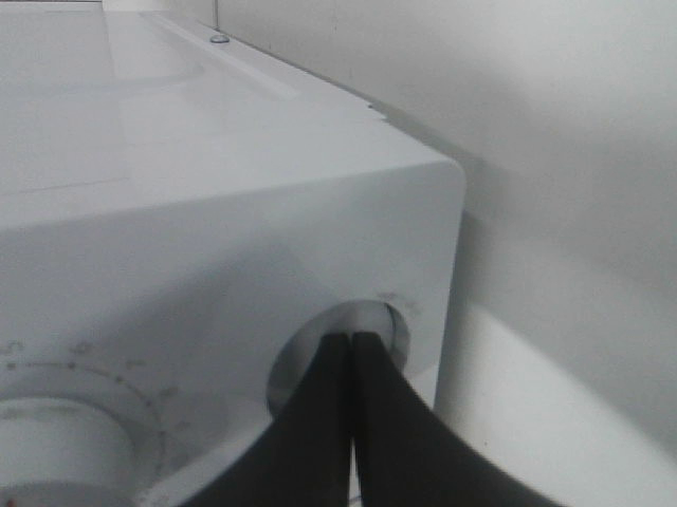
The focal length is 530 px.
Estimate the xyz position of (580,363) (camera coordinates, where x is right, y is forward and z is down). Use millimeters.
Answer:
(52, 115, 28)

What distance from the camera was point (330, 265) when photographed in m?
0.10

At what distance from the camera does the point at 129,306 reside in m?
0.09

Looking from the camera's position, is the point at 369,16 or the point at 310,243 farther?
the point at 369,16

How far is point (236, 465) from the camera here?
0.234 ft

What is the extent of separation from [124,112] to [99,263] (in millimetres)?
54

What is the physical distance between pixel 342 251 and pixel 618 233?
53 mm

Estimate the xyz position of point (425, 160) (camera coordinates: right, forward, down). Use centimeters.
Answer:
(1.8, 10.6, -1.5)

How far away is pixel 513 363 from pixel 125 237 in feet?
0.32

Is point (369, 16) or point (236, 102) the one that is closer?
point (236, 102)

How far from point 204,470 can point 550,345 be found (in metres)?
0.08

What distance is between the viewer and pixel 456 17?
0.434 ft

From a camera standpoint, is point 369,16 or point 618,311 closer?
point 618,311

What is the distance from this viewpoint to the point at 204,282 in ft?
0.30

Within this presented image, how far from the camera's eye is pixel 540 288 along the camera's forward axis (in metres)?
0.12

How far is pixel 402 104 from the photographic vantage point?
15.8cm

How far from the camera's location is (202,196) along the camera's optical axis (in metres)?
0.09

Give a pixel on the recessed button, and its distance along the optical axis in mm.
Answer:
(389, 319), 116 mm
